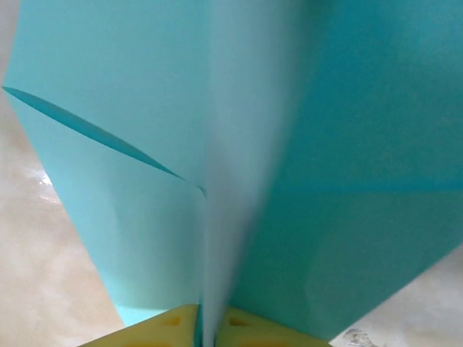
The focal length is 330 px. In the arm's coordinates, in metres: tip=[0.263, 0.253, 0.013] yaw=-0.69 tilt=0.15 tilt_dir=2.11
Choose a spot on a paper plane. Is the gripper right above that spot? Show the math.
Paper plane: pixel (129, 160)
Where the gripper would land: (208, 306)
Gap right in the image ≈ -0.020 m
Gap up in the image ≈ 0.046 m
Image right, in the arm's axes = (cos(yaw), sin(yaw)) = (cos(-0.69), sin(-0.69)) = (0.771, -0.637)
Image up, in the arm's axes = (-sin(yaw), cos(yaw)) = (0.637, 0.771)
Move = gap right × image right + gap up × image up = -0.020 × (0.771, -0.637) + 0.046 × (0.637, 0.771) = (0.014, 0.048) m
Goal = tip + move = (0.263, 0.253) + (0.014, 0.048) = (0.277, 0.301) m
Distance to move = √(0.014² + 0.048²) = 0.050 m
Lined up (within 0.02 m)? 0.050 ≥ 0.02, so no
